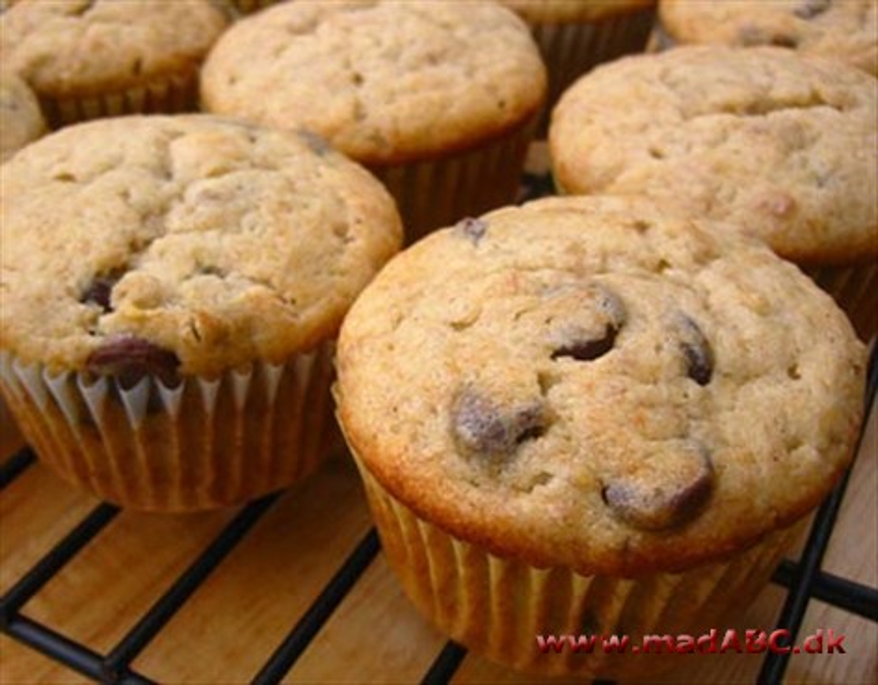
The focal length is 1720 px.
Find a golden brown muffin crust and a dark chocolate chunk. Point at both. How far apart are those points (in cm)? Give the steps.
Golden brown muffin crust: at (601, 388), depth ≈ 27.3 cm
Dark chocolate chunk: at (665, 494), depth ≈ 26.2 cm
Gap in the image plane ≈ 1.8 cm
Depth gap = 27.3 − 26.2 = 1.1 cm
Total distance = √(gap in the image plane² + depth gap²) = √(1.8² + 1.1²) = 2.1 cm
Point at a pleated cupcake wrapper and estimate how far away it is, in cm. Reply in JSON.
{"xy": [458, 183], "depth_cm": 36.9}
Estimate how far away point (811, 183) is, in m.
0.325
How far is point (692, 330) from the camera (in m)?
0.281
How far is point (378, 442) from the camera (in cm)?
27.7
